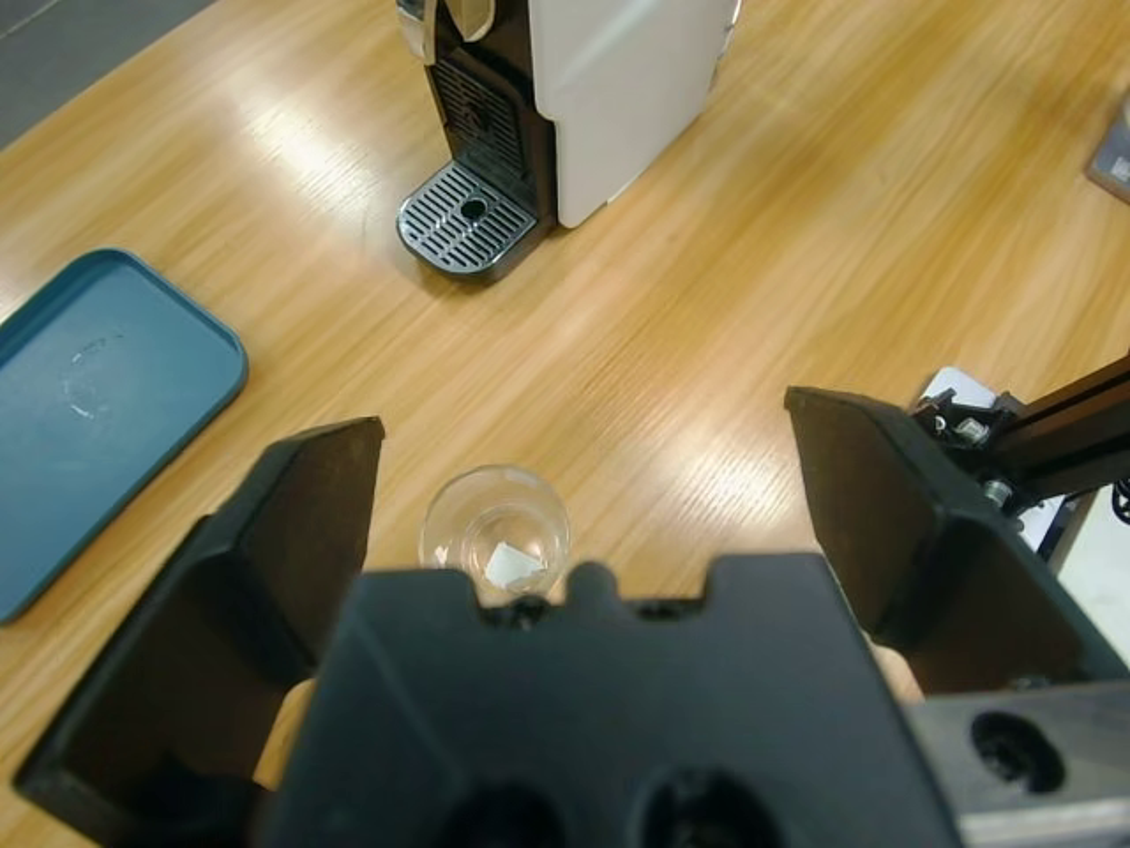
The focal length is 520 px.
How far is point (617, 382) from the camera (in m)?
0.37
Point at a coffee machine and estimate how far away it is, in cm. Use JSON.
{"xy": [562, 96], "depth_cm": 28.9}
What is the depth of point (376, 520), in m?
0.34
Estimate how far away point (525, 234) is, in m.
0.37
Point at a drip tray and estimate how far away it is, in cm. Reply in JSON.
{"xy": [461, 225], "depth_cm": 37.2}
